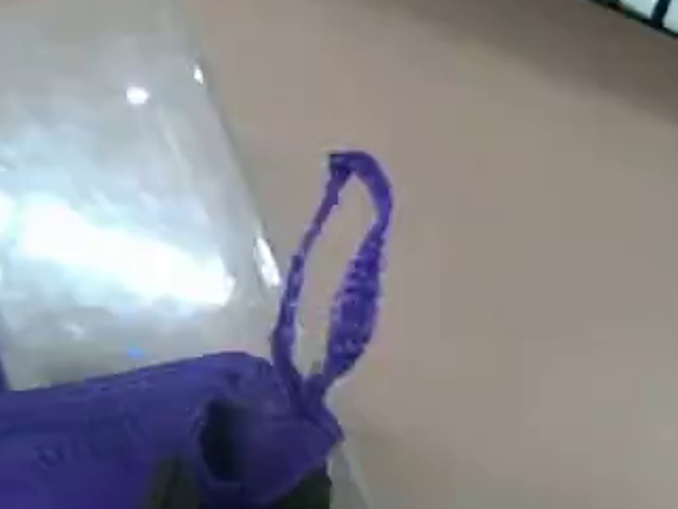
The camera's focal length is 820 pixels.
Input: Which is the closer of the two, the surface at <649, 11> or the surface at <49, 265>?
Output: the surface at <49, 265>
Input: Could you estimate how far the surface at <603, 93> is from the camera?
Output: about 42 cm
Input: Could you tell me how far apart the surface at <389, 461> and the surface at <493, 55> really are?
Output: about 20 cm
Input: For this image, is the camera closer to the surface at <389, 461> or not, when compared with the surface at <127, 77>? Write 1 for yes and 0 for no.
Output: 0
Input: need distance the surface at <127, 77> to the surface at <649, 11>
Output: about 31 cm
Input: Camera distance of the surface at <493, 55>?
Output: about 41 cm
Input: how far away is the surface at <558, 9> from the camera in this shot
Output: about 41 cm
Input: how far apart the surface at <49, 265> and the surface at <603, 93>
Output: about 30 cm
